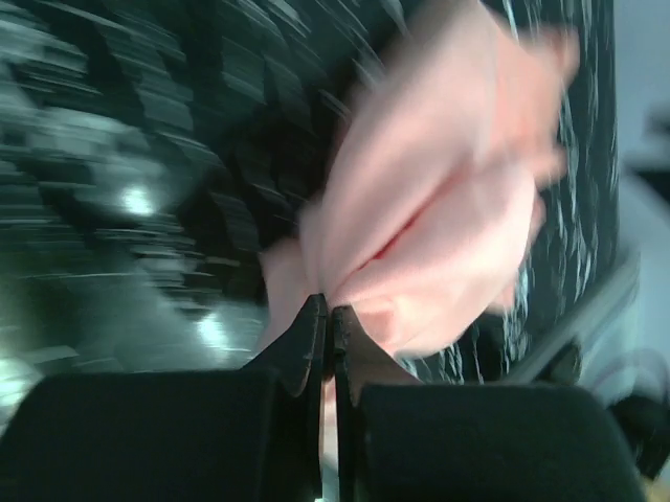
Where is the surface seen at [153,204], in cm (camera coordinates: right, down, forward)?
(-10.4, -2.9, 23.1)

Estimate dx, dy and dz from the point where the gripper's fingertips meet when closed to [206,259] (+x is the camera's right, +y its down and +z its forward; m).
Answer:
(-0.079, -0.016, 0.105)

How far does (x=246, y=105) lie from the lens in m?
0.252

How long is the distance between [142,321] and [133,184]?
79 mm

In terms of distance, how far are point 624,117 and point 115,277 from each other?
2.127ft

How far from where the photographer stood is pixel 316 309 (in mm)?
127

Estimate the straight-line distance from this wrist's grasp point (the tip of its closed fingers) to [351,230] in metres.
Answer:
0.041

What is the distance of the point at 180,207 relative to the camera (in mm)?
240

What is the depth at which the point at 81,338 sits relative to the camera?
221mm

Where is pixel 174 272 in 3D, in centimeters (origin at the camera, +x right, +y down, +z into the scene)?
(-9.7, 1.1, 24.4)

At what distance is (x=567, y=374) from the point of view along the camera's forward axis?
574 mm

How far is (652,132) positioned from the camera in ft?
1.812

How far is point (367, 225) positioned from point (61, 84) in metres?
0.165

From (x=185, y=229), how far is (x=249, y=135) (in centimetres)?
7.1

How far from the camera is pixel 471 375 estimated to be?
44.9 cm

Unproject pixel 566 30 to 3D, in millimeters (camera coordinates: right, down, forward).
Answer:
(251, -244, 439)

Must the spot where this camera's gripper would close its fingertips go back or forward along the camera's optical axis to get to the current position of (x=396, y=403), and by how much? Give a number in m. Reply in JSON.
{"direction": "back", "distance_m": 0.117}

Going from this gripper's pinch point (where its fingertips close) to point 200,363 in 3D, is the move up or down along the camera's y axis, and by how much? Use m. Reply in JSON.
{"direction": "down", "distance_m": 0.051}

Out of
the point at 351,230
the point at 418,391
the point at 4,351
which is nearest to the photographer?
the point at 418,391

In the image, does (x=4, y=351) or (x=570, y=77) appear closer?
(x=4, y=351)

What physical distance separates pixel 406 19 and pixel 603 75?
34.2 cm

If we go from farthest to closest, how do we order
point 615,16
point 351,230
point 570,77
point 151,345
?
1. point 615,16
2. point 570,77
3. point 151,345
4. point 351,230

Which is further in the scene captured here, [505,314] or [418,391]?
[505,314]

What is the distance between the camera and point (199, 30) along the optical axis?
0.749 ft

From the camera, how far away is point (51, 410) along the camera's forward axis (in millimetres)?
31

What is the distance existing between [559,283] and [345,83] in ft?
1.335

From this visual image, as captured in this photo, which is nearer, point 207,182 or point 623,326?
point 207,182
